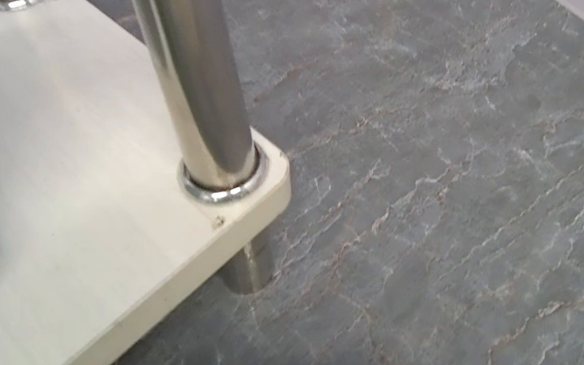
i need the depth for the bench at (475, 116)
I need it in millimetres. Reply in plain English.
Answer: The range from the camera to the bench at (475, 116) is 290 millimetres.
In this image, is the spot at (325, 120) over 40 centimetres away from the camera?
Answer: no
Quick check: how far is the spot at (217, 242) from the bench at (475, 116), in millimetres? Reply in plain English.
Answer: A string stretched from the spot at (217, 242) to the bench at (475, 116) would measure 191 millimetres.
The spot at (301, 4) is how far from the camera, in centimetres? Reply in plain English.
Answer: Looking through the camera, the spot at (301, 4) is about 37 centimetres away.
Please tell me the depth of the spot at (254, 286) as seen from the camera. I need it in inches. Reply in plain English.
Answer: The spot at (254, 286) has a depth from the camera of 9 inches.
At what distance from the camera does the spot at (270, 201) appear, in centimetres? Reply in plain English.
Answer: Seen from the camera, the spot at (270, 201) lies at a depth of 18 centimetres.
